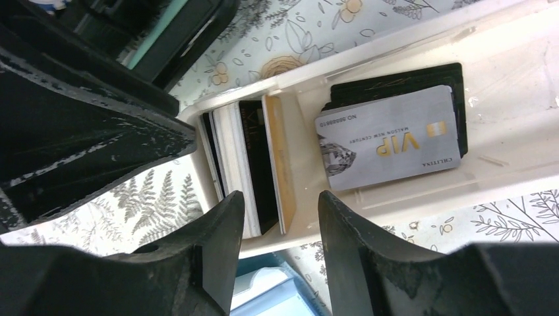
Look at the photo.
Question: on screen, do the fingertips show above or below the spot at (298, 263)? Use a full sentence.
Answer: In the picture, the fingertips are above the spot at (298, 263).

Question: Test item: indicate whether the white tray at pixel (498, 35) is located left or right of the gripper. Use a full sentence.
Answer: To grasp the white tray at pixel (498, 35), the jaws have to slide right.

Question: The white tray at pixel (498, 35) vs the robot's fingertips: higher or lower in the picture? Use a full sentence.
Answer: The white tray at pixel (498, 35) is higher in the picture.

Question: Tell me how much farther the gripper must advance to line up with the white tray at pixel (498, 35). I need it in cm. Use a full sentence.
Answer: The fingertips would come level with the white tray at pixel (498, 35) after a forward move of 9.5 centimetres.

